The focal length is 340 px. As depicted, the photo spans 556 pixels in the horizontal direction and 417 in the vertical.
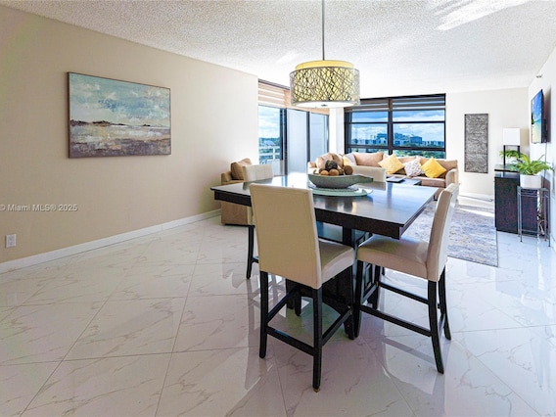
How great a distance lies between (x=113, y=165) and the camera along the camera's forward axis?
4.14 m

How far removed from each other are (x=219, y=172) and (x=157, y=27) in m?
2.47

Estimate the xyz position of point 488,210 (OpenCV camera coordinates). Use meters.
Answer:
(3.75, 0.04, 6.22)

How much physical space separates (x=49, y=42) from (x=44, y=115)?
0.75m

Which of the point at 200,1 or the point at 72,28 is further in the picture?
the point at 72,28

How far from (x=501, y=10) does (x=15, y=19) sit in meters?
4.56

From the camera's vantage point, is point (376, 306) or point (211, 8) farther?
point (211, 8)

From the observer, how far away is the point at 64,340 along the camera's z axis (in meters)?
2.12

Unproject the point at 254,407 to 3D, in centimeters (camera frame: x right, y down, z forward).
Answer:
(-12, 94, 161)

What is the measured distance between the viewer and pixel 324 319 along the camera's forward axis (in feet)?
7.83

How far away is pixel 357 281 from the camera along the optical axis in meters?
2.16

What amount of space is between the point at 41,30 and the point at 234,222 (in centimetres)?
313

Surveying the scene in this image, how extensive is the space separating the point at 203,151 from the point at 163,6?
247 cm

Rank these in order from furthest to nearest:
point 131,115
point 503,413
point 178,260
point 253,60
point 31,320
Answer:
point 253,60 → point 131,115 → point 178,260 → point 31,320 → point 503,413

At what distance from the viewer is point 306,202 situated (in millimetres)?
1685

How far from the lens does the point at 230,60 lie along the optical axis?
16.6 feet

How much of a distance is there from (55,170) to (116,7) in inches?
70.1

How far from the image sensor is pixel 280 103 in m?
7.33

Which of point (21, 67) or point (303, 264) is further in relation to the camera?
point (21, 67)

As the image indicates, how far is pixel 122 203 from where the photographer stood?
4.30 m

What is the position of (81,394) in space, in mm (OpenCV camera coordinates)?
(-979, 929, 1662)

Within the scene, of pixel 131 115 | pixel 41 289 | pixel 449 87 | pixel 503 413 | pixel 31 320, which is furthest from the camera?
pixel 449 87

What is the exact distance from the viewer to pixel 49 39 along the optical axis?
135 inches
